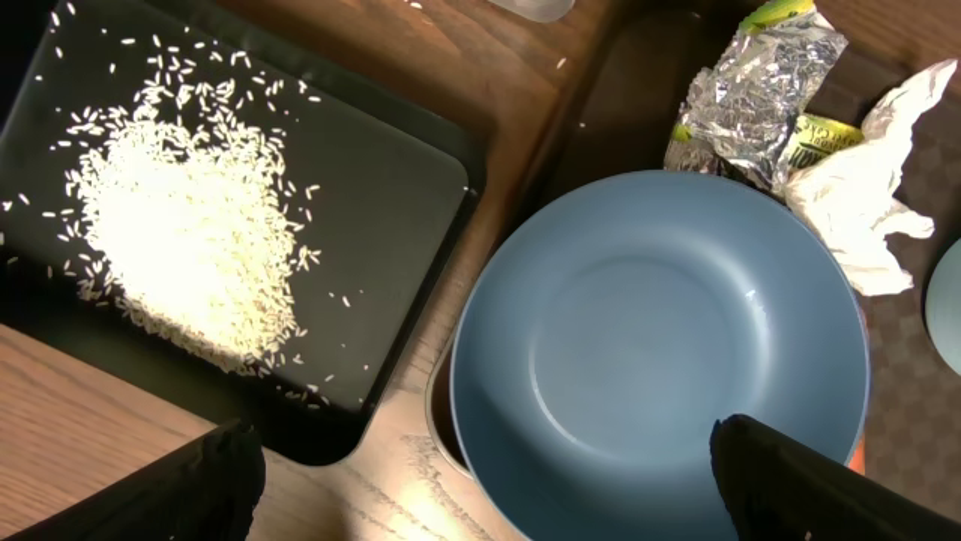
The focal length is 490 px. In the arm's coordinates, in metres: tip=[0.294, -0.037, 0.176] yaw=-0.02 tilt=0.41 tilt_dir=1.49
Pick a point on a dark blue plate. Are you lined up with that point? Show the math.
Dark blue plate: pixel (662, 317)
Spot straight below the gripper: (473, 328)
Offset right in the image ≈ 0.108 m
Offset up in the image ≈ 0.001 m
Image right, in the arm's axes = (cos(yaw), sin(yaw)) = (cos(-0.02), sin(-0.02)) = (1.000, -0.020)
Image up, in the arm's axes = (-sin(yaw), cos(yaw)) = (0.020, 1.000)
Move = offset right · image right + offset up · image up = 0.108 · (1.000, -0.020) + 0.001 · (0.020, 1.000) = (0.108, -0.001) m
New position = tip + move = (0.294, -0.037) + (0.108, -0.001) = (0.402, -0.038) m
Length of the move = √(0.108² + (-0.001)²) = 0.108 m
Lined up (within 0.02 m)? 0.108 ≥ 0.02, so no
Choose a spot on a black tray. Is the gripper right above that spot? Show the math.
Black tray: pixel (392, 160)
Spot straight below the gripper: (473, 328)
Offset right in the image ≈ -0.046 m
Offset up in the image ≈ 0.087 m
Image right, in the arm's axes = (cos(yaw), sin(yaw)) = (cos(-0.02), sin(-0.02)) = (1.000, -0.020)
Image up, in the arm's axes = (-sin(yaw), cos(yaw)) = (0.020, 1.000)
Move = offset right · image right + offset up · image up = -0.046 · (1.000, -0.020) + 0.087 · (0.020, 1.000) = (-0.044, 0.088) m
New position = tip + move = (0.294, -0.037) + (-0.044, 0.088) = (0.250, 0.051) m
Length of the move = √((-0.044)² + 0.088²) = 0.098 m
Lined up (within 0.02 m)? 0.098 ≥ 0.02, so no
